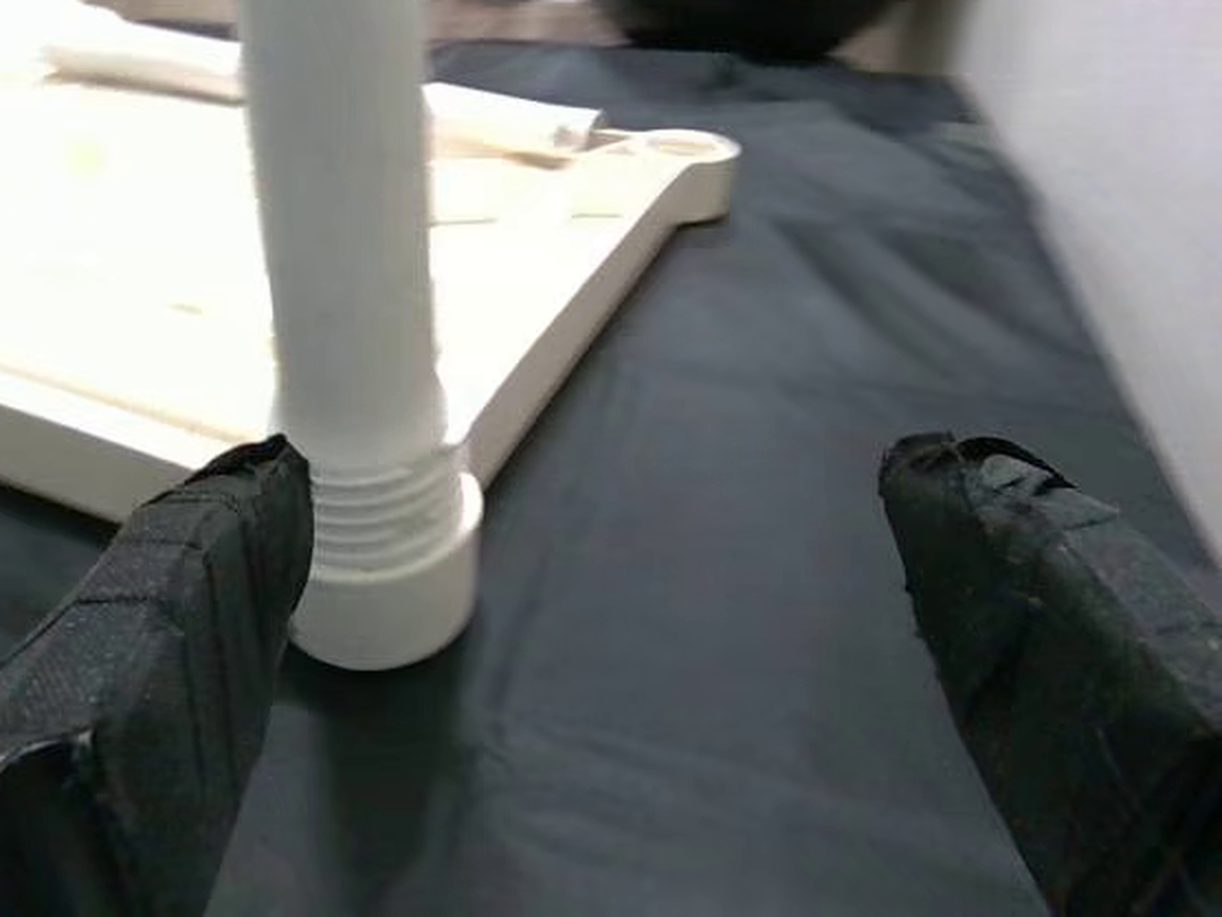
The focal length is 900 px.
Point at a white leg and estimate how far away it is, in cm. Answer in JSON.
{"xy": [403, 566], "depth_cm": 21.8}
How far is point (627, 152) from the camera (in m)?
0.517
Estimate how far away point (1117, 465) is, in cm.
31.6
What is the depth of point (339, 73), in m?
0.161
